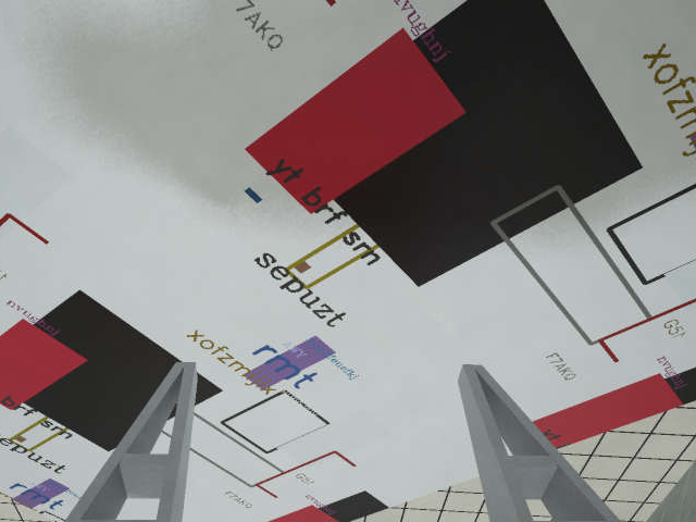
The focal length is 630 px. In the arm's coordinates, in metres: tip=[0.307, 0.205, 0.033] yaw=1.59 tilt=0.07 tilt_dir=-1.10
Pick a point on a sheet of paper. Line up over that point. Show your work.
Sheet of paper: pixel (278, 233)
Where the gripper would land: (329, 238)
Error right in the image ≈ -0.011 m
Error up in the image ≈ 0.001 m
Image right, in the arm's axes = (cos(yaw), sin(yaw)) = (cos(1.59), sin(1.59)) = (-0.019, 1.000)
Image up, in the arm's axes = (-sin(yaw), cos(yaw)) = (-1.000, -0.019)
Move = error right × image right + error up × image up = -0.011 × (-0.019, 1.000) + 0.001 × (-1.000, -0.019) = (-0.001, -0.011) m
Goal = tip + move = (0.307, 0.205) + (-0.001, -0.011) = (0.306, 0.194) m
Distance to move = √((-0.001)² + (-0.011)²) = 0.011 m
Lined up to begin with (within 0.02 m)? 0.011 < 0.02, so yes
